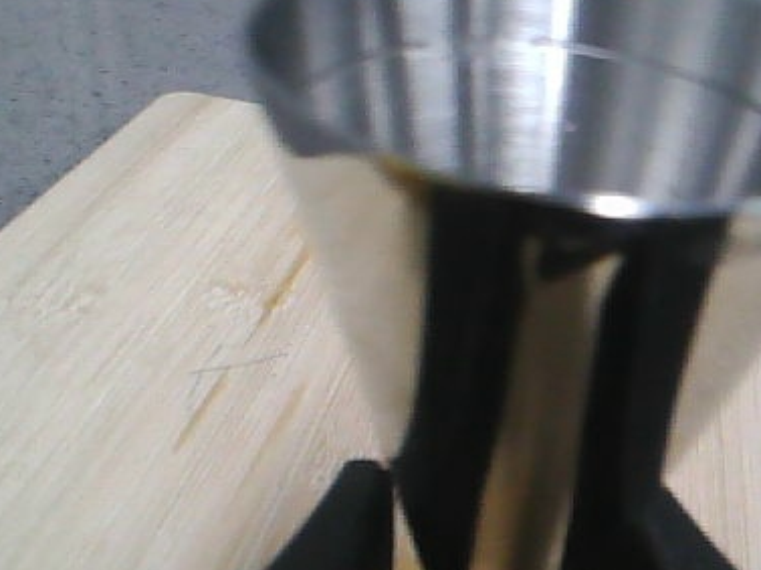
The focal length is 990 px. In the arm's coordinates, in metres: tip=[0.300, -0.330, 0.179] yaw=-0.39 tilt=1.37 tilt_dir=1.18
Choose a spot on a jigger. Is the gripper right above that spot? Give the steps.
Jigger: at (574, 152)
Spot straight below the gripper: (500, 535)
Error right in the picture: about 0.005 m
Error up in the picture: about 0.009 m
Picture right, in the arm's axes = (cos(yaw), sin(yaw)) = (cos(-0.39), sin(-0.39)) = (0.925, -0.380)
Picture up, in the arm's axes = (-sin(yaw), cos(yaw)) = (0.380, 0.925)
Move = error right * picture right + error up * picture up = 0.005 * (0.925, -0.380) + 0.009 * (0.380, 0.925) = (0.008, 0.006) m
New position = tip + move = (0.300, -0.330) + (0.008, 0.006) = (0.308, -0.324) m
Distance to move = sqrt(0.008^2 + 0.006^2) = 0.010 m
Lined up (within 0.02 m)? 0.010 < 0.02, so yes
